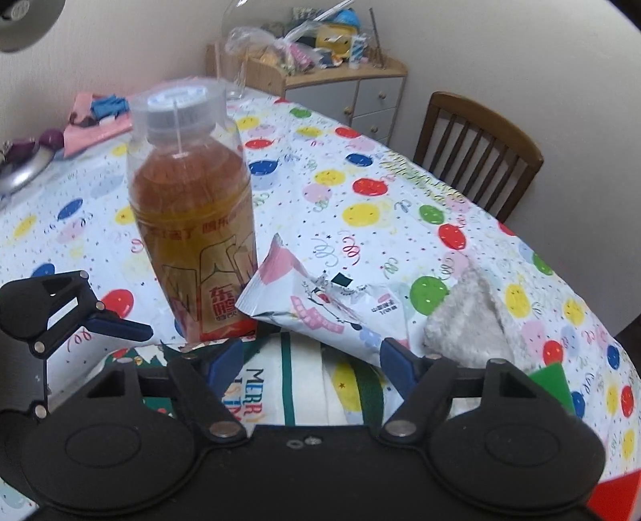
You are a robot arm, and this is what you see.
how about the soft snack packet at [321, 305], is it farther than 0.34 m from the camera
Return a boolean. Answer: False
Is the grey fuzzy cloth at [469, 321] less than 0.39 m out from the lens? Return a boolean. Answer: True
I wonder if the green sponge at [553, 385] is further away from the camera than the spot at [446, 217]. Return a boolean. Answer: False
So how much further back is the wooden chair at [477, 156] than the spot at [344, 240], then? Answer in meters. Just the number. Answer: 0.544
